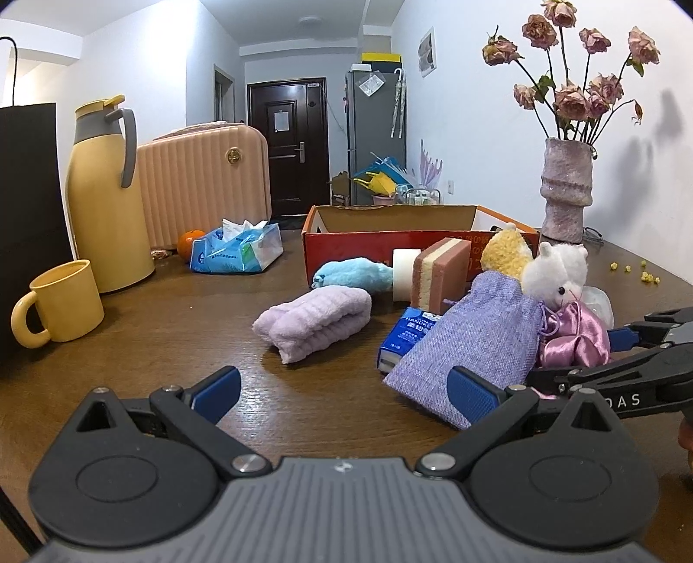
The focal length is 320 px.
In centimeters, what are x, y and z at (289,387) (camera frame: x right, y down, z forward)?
(-4.3, 7.7, 24.2)

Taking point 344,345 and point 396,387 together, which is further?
point 344,345

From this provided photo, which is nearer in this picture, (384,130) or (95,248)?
(95,248)

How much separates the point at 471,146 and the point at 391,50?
8.008 ft

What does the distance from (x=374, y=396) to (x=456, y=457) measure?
0.577ft

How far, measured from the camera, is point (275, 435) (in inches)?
7.74

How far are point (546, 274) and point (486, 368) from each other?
4.89 inches

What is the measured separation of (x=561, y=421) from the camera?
67 mm

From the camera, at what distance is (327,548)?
0.123ft

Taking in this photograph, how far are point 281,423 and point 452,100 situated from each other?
209.2 cm

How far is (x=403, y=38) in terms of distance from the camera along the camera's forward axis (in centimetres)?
244.2

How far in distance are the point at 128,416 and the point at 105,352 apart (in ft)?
0.951

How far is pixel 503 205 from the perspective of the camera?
133.3cm

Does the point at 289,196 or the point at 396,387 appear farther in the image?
the point at 289,196

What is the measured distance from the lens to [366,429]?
0.660ft

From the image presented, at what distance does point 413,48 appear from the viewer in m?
2.226

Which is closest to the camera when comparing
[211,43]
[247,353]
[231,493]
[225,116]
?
[231,493]

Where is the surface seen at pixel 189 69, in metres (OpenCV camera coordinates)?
(-1.408, -1.982, 2.172)

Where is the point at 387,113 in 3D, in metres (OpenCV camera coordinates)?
(0.413, -1.721, 2.831)

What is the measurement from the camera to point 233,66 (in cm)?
342.6

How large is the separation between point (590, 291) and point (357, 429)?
25.6 cm

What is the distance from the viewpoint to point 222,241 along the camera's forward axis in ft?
1.665

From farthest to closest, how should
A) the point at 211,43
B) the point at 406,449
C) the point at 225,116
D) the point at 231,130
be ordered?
the point at 225,116 → the point at 211,43 → the point at 231,130 → the point at 406,449
